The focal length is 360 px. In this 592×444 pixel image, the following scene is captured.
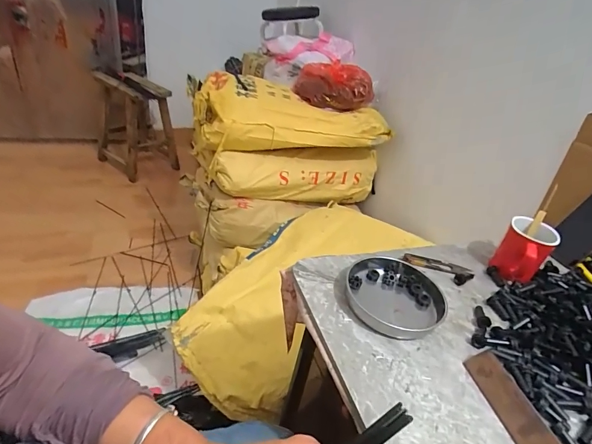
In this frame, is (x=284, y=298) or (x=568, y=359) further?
(x=284, y=298)

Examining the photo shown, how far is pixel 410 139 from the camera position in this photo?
1235 mm

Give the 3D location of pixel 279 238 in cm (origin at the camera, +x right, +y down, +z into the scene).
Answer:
(-5.9, 5.9, 128.3)

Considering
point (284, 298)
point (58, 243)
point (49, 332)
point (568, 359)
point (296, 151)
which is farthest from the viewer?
point (58, 243)

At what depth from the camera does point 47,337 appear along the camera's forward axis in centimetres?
33.8

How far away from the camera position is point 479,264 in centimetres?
65.6

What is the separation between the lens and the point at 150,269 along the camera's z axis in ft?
5.646

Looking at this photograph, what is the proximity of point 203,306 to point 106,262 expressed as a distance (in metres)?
0.932

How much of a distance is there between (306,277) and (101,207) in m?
2.023

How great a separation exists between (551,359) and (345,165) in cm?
99.0

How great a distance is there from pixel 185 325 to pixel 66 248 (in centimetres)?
111.9

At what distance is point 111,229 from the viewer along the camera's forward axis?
201.8 cm

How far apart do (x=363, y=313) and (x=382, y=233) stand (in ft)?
2.264

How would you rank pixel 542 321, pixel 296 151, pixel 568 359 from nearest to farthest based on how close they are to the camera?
pixel 568 359 → pixel 542 321 → pixel 296 151

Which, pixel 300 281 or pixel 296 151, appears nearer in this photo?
pixel 300 281

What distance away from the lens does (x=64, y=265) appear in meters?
1.684

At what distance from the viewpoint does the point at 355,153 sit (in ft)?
4.476

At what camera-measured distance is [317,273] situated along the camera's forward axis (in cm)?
56.5

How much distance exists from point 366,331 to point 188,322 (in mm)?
691

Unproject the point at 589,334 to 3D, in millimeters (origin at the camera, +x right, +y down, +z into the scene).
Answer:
(409, 156, 501)

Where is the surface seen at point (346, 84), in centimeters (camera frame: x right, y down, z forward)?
(18.8, -50.7, 132.9)

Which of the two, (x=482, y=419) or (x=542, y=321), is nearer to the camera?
(x=482, y=419)

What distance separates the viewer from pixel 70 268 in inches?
65.66
